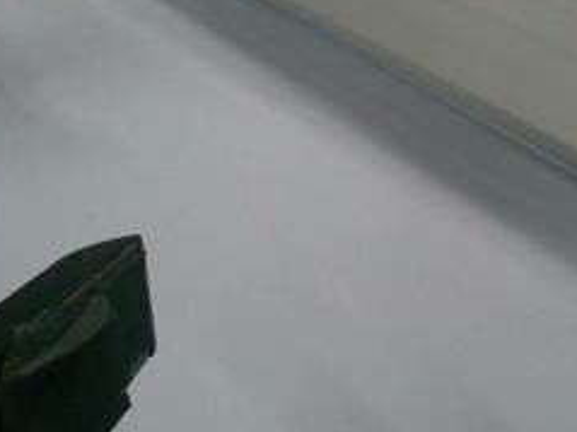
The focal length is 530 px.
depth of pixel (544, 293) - 0.195 metres.
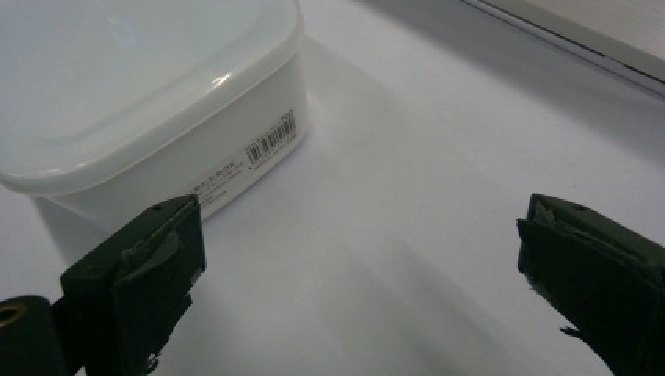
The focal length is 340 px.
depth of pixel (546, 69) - 0.187 metres.
